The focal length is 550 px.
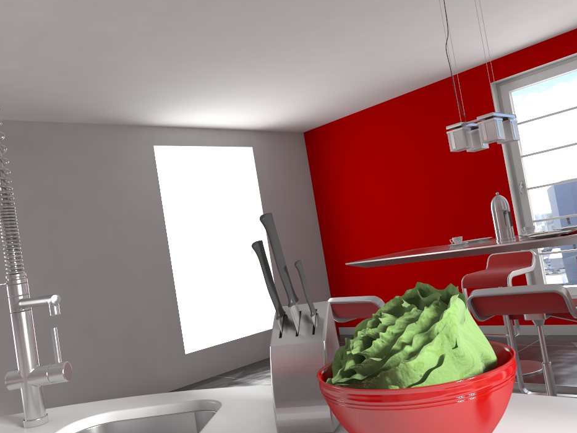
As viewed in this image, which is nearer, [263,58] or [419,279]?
[263,58]

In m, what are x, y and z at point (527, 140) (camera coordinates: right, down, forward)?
(2.23, -0.71, 5.15)

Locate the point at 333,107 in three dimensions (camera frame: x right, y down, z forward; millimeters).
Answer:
(494, -1187, 6020)

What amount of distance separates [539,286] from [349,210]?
4.46 metres

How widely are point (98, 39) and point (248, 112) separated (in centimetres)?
239

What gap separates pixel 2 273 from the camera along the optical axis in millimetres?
4377

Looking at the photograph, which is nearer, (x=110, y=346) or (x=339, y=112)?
(x=110, y=346)

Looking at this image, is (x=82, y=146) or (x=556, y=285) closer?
(x=556, y=285)

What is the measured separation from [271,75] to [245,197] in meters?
2.24

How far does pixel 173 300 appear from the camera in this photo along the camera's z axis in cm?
539

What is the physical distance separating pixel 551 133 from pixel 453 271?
1.63 meters

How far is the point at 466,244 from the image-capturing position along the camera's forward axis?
3.50 metres

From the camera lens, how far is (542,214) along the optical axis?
5.09m

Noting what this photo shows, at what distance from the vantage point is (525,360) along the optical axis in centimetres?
422

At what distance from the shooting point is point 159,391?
5135 mm

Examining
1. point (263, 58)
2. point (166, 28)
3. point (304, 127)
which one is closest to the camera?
point (166, 28)

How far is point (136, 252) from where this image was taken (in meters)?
5.20

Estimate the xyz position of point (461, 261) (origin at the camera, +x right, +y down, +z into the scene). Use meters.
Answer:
(1.76, 0.46, 5.59)

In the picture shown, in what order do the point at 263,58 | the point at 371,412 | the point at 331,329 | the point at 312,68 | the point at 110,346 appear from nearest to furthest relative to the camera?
the point at 371,412 < the point at 331,329 < the point at 263,58 < the point at 312,68 < the point at 110,346

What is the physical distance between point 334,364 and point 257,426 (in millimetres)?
257

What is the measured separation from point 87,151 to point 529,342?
4319 mm

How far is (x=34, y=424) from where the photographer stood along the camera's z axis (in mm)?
1100

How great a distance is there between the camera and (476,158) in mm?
5392
